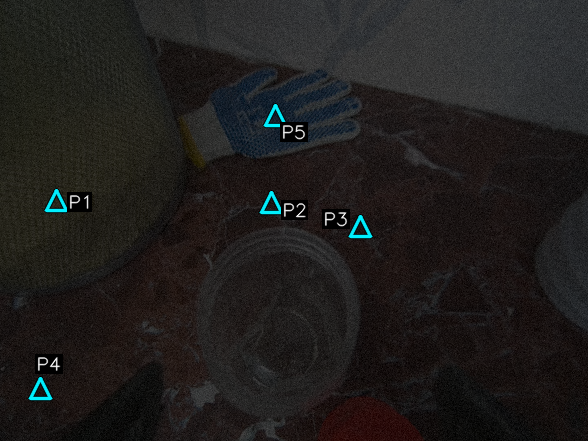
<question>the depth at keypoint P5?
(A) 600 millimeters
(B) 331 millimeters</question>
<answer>B</answer>
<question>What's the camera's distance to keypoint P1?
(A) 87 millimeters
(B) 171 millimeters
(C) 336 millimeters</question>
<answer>B</answer>
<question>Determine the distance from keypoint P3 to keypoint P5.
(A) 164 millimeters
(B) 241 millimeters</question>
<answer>A</answer>
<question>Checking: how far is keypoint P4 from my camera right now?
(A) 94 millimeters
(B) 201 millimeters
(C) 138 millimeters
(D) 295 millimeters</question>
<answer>B</answer>
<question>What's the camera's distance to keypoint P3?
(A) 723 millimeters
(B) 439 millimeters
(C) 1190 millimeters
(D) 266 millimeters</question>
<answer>D</answer>
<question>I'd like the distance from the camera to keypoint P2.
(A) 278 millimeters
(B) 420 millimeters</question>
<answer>A</answer>
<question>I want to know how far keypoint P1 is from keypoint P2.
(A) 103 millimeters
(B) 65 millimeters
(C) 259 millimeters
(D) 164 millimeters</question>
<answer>D</answer>
